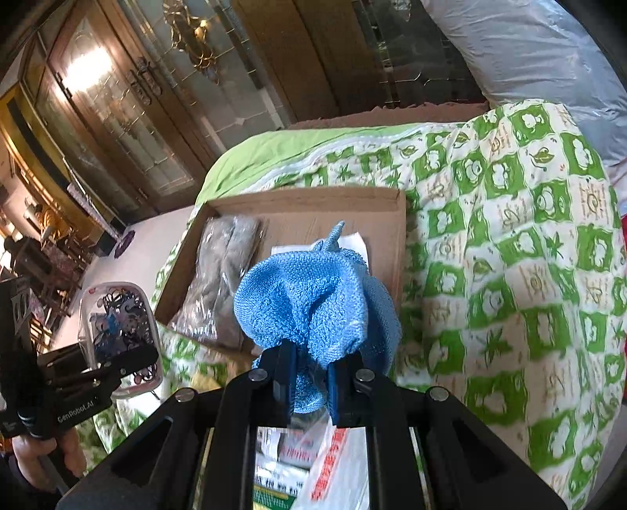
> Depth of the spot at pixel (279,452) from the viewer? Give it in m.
0.161
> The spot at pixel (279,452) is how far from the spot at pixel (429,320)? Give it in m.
0.173
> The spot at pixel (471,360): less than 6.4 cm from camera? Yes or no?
No.
